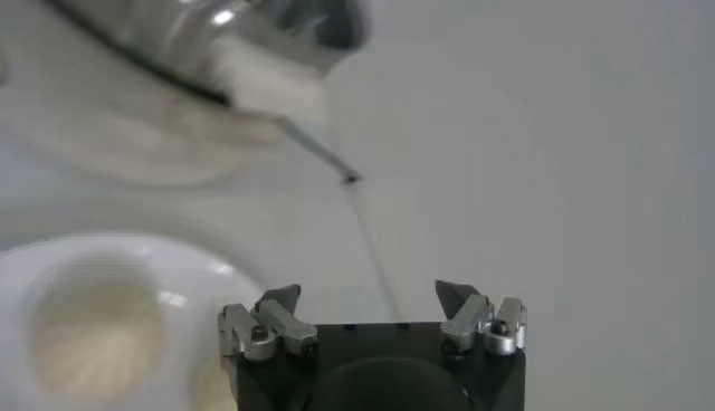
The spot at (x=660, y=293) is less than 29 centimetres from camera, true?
No.
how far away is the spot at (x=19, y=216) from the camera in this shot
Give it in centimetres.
27.8 centimetres.
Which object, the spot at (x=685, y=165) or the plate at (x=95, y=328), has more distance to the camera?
The spot at (x=685, y=165).
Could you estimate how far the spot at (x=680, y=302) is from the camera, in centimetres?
51.8 centimetres.
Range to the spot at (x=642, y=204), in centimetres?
50.4 centimetres.
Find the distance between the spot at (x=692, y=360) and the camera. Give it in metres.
0.528 metres.
